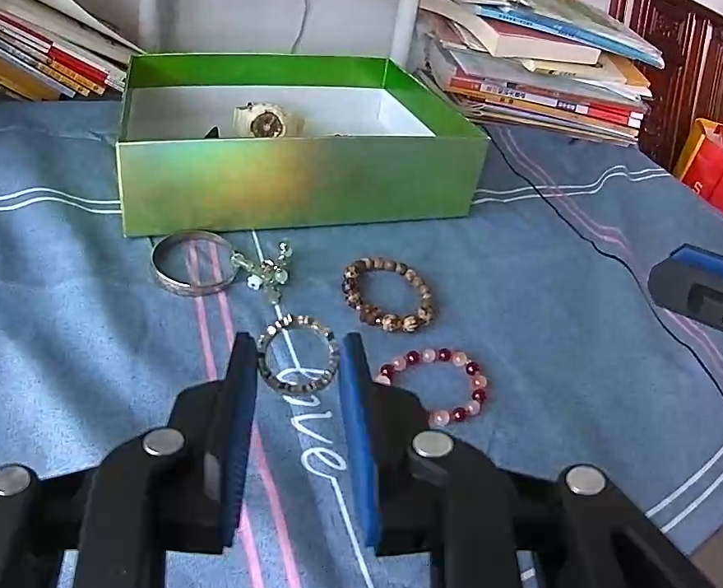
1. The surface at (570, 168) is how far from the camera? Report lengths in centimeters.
It's 53.3 centimeters away.
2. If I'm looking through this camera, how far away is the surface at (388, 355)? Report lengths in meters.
Approximately 0.288 meters.
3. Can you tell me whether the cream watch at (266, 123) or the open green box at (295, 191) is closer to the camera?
The open green box is nearer.
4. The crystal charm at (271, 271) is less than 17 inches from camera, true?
Yes
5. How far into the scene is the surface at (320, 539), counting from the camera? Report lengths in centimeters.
Maybe 19.9 centimeters.
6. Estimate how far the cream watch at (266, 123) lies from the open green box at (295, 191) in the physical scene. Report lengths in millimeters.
My estimate is 131 millimeters.
